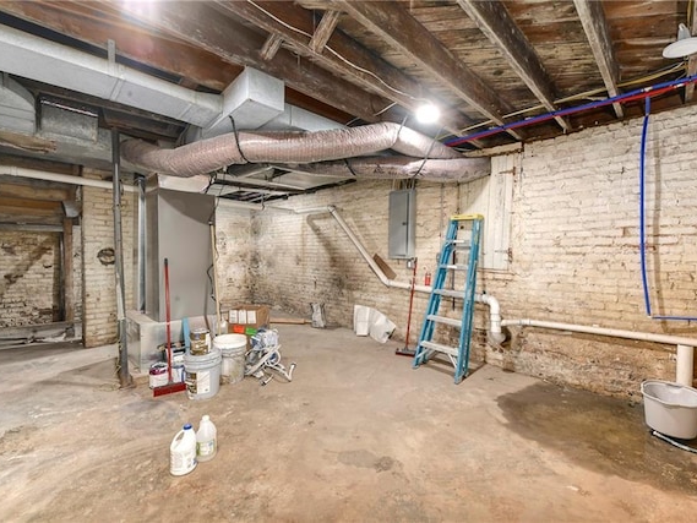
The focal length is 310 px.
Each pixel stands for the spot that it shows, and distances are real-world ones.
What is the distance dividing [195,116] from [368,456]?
2806 mm

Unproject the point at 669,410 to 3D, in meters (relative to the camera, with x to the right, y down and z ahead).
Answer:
(2.26, 1.05, 2.09)

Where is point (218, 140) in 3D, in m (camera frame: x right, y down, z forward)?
(-1.06, -0.99, 2.53)

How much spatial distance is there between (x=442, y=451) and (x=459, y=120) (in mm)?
2808

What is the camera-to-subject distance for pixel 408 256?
14.1ft

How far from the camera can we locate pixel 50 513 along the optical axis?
5.17 ft

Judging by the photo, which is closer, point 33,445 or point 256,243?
point 33,445

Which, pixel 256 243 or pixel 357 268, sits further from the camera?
pixel 256 243

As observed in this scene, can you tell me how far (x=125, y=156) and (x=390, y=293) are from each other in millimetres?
3612

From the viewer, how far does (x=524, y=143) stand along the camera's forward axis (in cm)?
328

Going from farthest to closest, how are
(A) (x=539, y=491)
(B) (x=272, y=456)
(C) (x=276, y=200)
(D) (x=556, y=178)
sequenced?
(C) (x=276, y=200) > (D) (x=556, y=178) > (B) (x=272, y=456) > (A) (x=539, y=491)

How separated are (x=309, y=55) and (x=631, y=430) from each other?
358 cm

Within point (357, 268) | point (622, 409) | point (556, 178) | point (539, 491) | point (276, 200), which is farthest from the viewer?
point (276, 200)

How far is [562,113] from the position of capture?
2.57 metres

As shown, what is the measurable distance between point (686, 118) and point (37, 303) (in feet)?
29.3

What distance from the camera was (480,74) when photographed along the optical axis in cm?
232

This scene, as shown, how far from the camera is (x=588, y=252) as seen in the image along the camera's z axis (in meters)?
2.88

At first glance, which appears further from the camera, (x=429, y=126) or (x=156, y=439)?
(x=429, y=126)

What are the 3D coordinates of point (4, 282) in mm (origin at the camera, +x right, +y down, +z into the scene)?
(-5681, 345, 5211)

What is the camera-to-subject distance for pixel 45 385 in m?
3.06

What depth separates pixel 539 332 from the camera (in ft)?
10.5

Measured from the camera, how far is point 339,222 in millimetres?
5150

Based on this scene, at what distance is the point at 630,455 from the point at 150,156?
4496 millimetres
